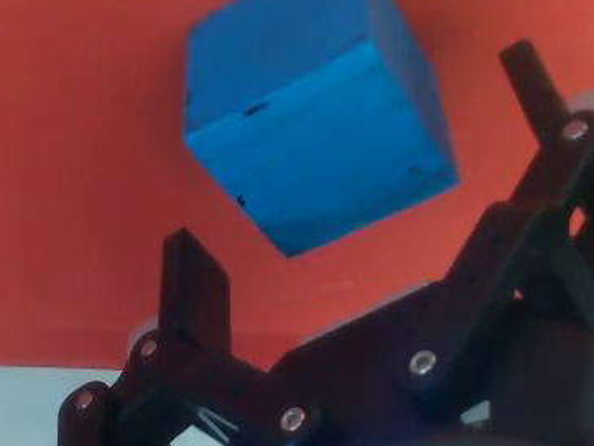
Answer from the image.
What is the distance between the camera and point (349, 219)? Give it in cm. about 25.8 centimeters
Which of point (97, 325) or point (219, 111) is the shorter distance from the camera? point (219, 111)
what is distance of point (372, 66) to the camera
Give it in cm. about 22.5 centimeters
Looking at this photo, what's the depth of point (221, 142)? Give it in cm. about 23.9 centimeters
